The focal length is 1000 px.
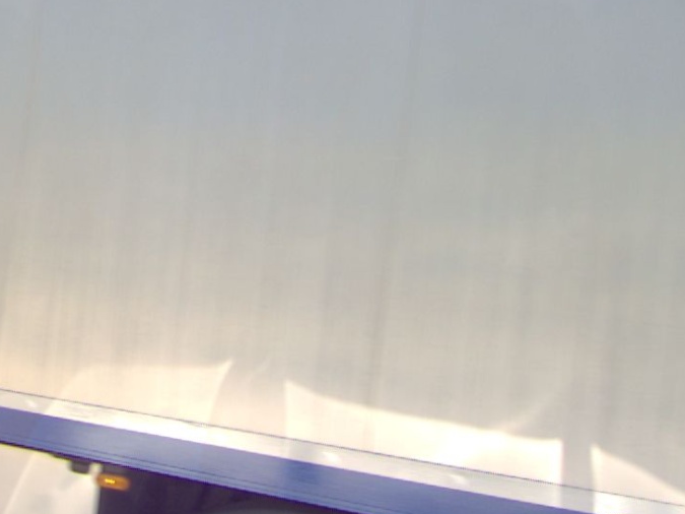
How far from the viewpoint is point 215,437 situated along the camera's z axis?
2.66 metres

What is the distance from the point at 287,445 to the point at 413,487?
341 millimetres

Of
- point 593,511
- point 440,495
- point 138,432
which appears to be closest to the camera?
point 593,511

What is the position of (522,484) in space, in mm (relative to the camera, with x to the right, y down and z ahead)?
(390, 494, 2342)

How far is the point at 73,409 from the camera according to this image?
284cm

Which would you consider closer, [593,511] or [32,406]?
[593,511]

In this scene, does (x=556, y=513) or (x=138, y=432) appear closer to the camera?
(x=556, y=513)

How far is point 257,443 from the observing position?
2604 millimetres

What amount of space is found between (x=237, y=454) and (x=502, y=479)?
0.68m

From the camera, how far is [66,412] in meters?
2.82

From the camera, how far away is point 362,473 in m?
2.46

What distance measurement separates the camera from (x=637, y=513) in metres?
2.27

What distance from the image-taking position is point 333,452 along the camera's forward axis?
2.52m

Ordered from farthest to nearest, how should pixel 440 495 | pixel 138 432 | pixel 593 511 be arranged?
pixel 138 432
pixel 440 495
pixel 593 511

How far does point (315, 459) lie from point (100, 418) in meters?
0.66

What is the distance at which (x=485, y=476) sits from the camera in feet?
7.74

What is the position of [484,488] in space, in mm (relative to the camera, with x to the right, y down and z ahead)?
(313, 508, 2354)

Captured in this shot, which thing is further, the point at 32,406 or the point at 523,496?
the point at 32,406

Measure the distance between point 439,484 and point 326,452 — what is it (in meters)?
0.30

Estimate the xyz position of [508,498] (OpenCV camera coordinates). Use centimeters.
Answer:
(36, 52, 232)

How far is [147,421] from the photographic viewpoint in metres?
2.74

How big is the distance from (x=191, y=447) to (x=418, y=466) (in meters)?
0.64

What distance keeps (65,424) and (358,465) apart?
911 millimetres
